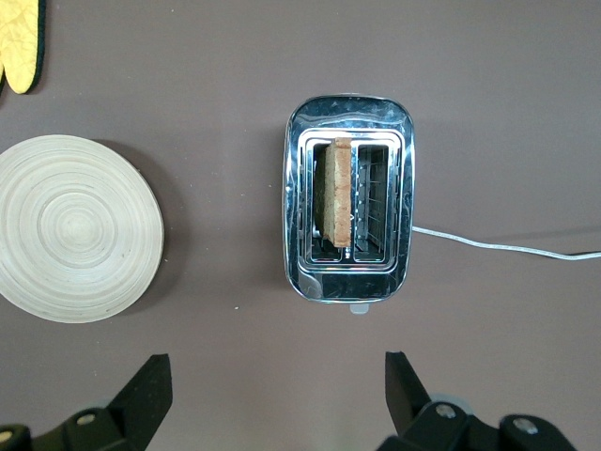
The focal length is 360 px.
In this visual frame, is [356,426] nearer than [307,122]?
No

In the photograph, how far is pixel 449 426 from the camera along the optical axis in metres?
0.10

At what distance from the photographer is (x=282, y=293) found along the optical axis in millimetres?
625

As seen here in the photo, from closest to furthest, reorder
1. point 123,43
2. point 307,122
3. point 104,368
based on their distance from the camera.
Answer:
point 307,122 → point 123,43 → point 104,368

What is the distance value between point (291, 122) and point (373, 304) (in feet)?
1.18

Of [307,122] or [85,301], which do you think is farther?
[85,301]

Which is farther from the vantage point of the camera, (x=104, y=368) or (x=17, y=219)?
(x=104, y=368)

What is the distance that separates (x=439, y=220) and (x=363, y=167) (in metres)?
0.17

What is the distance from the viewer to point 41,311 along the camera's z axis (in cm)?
59.1

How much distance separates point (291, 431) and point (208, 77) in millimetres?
634

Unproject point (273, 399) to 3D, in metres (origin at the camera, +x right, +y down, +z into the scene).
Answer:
(-0.052, 0.312, 0.654)

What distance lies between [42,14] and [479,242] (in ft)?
2.59

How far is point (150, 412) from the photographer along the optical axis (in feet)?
0.43

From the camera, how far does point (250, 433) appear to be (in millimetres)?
663

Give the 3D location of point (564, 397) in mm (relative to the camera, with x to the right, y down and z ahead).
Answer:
(479, 312, 658)

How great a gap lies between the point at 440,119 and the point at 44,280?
705 millimetres

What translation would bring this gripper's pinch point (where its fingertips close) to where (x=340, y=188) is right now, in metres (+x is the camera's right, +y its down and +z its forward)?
(0.050, -0.100, 0.217)

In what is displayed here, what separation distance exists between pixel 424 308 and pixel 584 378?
1.070 ft

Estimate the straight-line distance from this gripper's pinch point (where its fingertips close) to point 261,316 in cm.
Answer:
48.1

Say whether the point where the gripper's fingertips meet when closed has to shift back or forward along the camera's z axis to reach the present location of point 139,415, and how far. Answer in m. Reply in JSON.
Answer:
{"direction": "back", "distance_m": 0.044}

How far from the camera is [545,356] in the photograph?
0.65 m

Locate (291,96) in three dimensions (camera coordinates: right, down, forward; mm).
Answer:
(-18, -209, 582)

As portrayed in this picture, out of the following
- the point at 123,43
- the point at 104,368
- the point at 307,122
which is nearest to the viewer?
the point at 307,122

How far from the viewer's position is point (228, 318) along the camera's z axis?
0.63 meters

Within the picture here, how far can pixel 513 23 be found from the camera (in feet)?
1.87

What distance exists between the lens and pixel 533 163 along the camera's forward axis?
60.0 cm

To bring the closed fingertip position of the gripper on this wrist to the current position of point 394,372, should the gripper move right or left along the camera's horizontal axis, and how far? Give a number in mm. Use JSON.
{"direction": "right", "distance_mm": 45}
